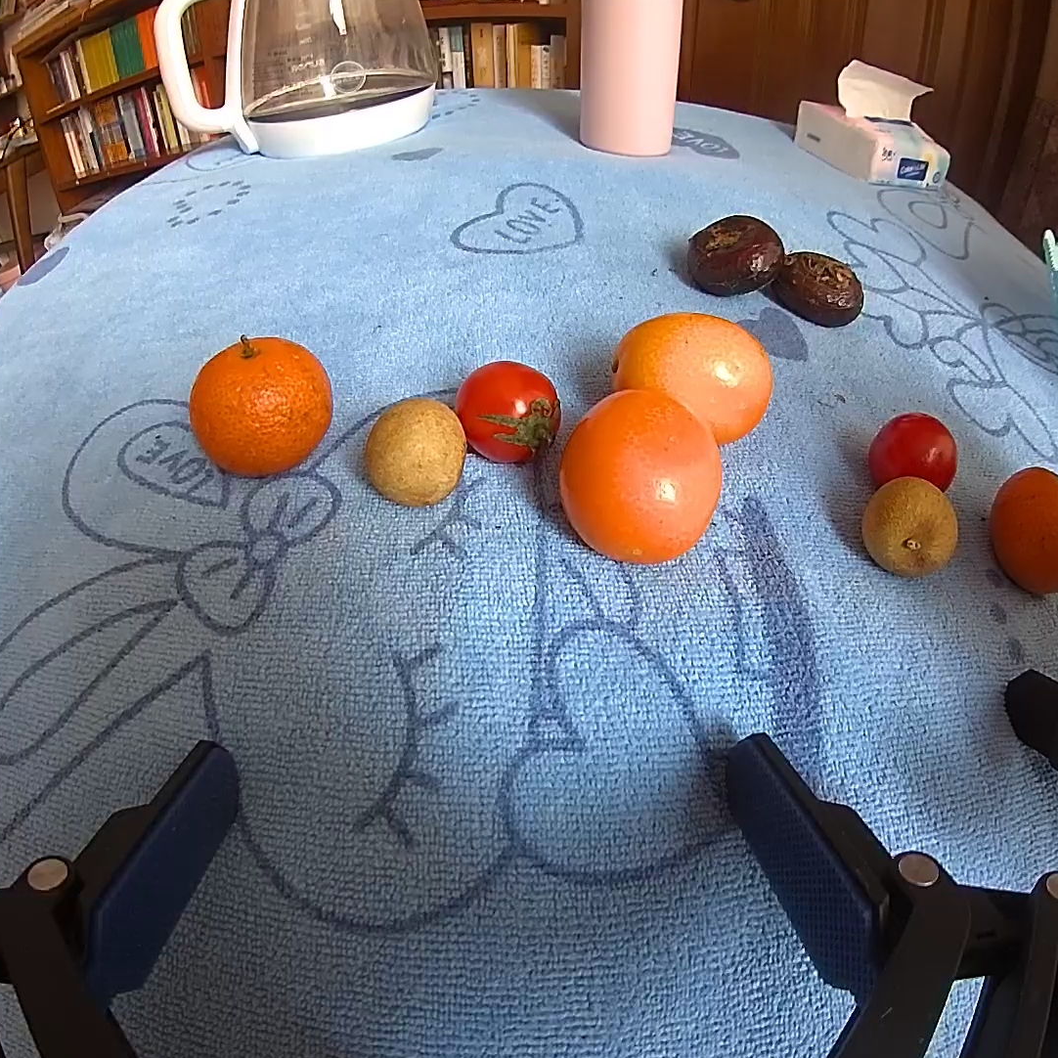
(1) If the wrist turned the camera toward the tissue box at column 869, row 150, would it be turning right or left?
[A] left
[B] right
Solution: B
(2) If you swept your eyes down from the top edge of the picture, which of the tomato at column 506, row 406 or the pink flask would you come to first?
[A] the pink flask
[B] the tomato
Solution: A
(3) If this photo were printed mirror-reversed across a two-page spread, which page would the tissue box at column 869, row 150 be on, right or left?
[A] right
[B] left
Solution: B
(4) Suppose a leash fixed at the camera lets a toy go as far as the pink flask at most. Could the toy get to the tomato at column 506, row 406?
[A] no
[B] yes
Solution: B
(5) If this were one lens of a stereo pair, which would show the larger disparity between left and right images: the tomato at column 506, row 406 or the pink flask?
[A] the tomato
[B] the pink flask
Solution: A
